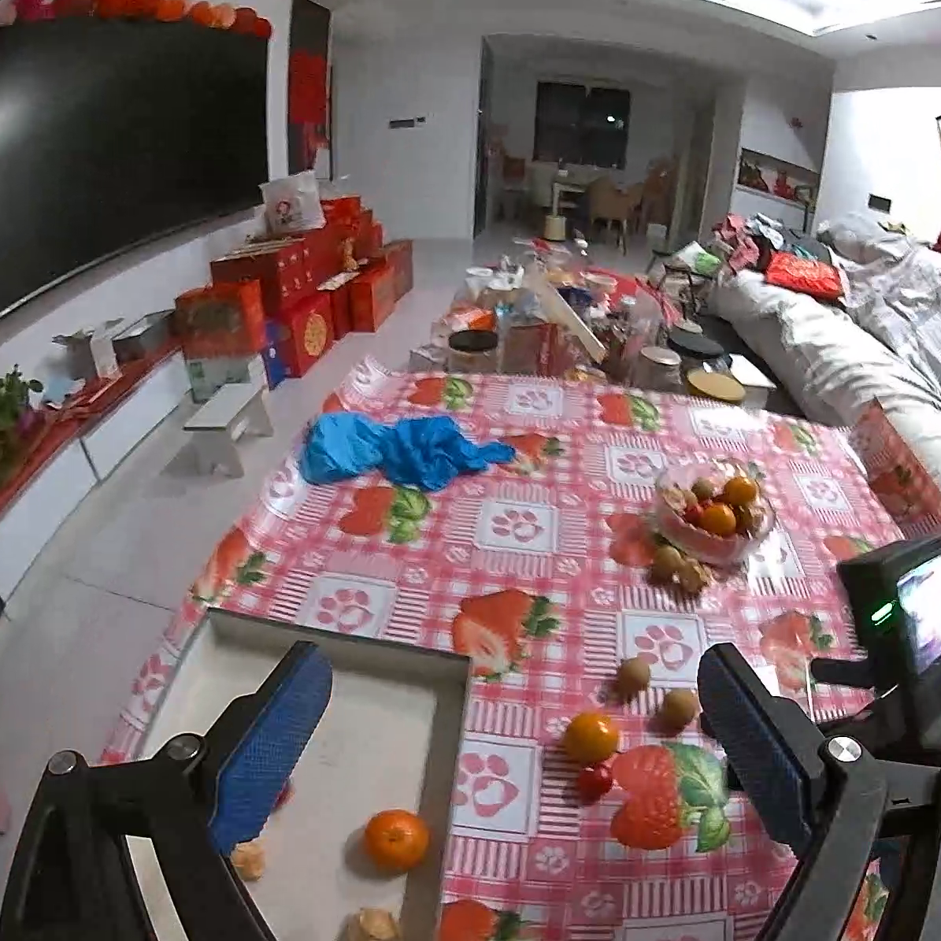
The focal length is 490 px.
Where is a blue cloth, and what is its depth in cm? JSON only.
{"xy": [423, 453], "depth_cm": 51.1}
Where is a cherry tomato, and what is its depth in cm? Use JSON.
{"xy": [594, 780], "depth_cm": 26.4}
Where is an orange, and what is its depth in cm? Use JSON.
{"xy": [397, 838], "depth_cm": 21.4}
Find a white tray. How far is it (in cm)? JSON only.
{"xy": [383, 745], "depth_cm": 28.4}
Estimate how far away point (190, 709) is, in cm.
27.6
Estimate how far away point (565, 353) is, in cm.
84.4
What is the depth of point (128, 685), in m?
0.801
